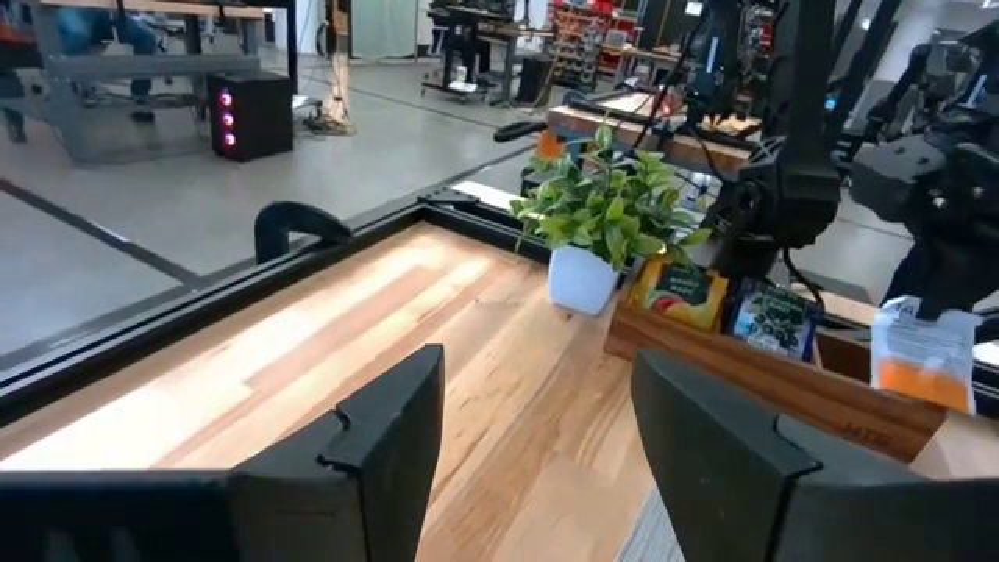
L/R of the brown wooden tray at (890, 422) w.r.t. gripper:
right
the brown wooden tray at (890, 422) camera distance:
0.372 m
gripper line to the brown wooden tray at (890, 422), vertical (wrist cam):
0.168 m down
